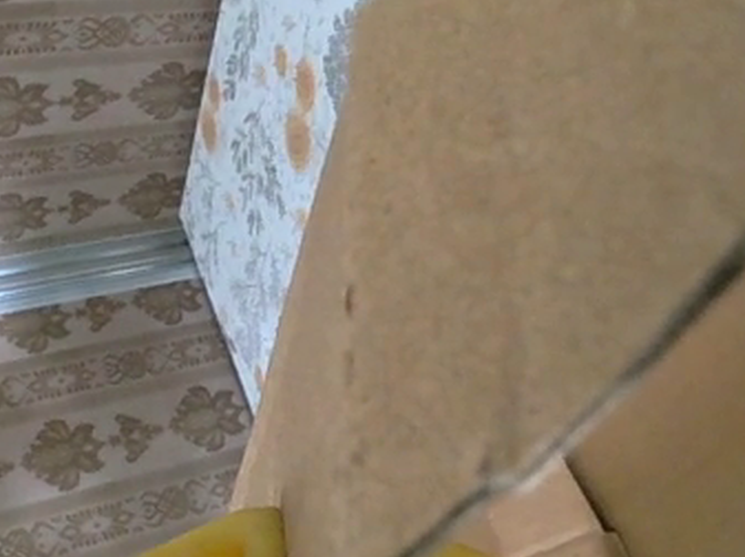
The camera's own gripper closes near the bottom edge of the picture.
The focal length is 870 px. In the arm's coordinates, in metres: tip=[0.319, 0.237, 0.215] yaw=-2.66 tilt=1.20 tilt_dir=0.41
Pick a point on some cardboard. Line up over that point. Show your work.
Cardboard: pixel (620, 69)
Going straight down, the gripper lands: right of the picture
Error right in the picture ≈ 0.024 m (as if seen from straight overhead; perspective puts the point's pixel left of the landing spot)
Error up in the picture ≈ 0.056 m
Picture right, in the arm's axes = (cos(yaw), sin(yaw)) = (cos(-2.66), sin(-2.66)) = (-0.886, -0.463)
Picture up, in the arm's axes = (-sin(yaw), cos(yaw)) = (0.463, -0.886)
Move = error right × picture right + error up × picture up = 0.024 × (-0.886, -0.463) + 0.056 × (0.463, -0.886) = (0.005, -0.061) m
Target = tip + move = (0.319, 0.237) + (0.005, -0.061) = (0.324, 0.176) m
Distance to move = √(0.005² + (-0.061)²) = 0.061 m
Lined up before moving (within 0.02 m)? 0.061 ≥ 0.02, so no
